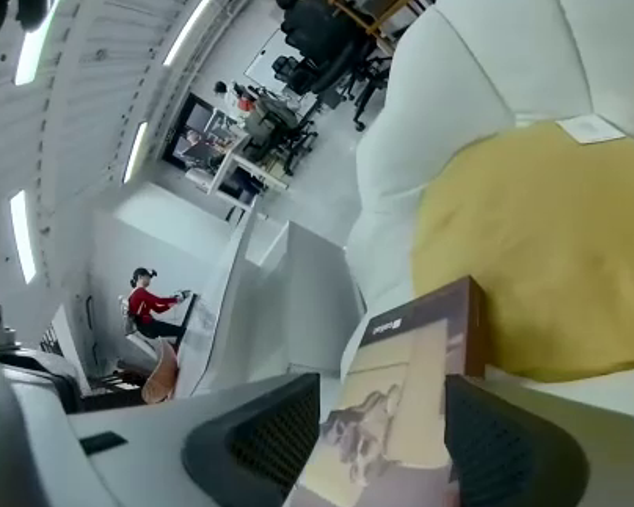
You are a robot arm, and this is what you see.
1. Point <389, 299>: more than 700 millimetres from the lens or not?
No
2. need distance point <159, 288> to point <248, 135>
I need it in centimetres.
A string stretched from point <159, 288> to point <248, 135> would measure 377 centimetres.
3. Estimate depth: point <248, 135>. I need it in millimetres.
The distance between the lens and point <248, 135> is 3007 millimetres.
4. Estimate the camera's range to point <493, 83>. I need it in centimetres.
The camera is separated from point <493, 83> by 26 centimetres.
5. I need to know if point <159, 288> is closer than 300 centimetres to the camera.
No
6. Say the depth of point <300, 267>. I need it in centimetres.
Measured from the camera, point <300, 267> is 59 centimetres away.
